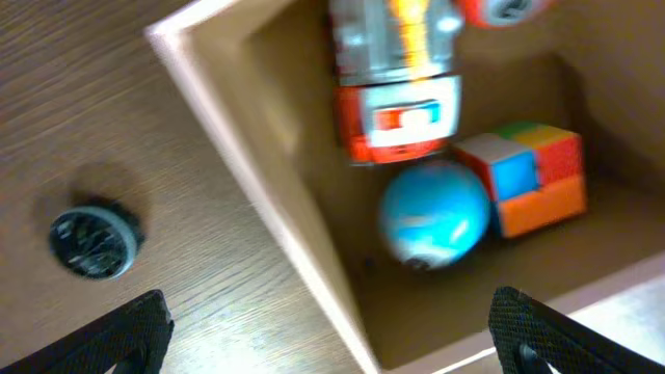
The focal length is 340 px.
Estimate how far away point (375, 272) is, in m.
0.260
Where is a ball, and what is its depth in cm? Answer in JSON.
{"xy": [434, 204], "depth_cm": 18.5}
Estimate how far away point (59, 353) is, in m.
0.061
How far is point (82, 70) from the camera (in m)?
0.203
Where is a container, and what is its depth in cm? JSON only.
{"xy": [564, 71], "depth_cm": 21.2}
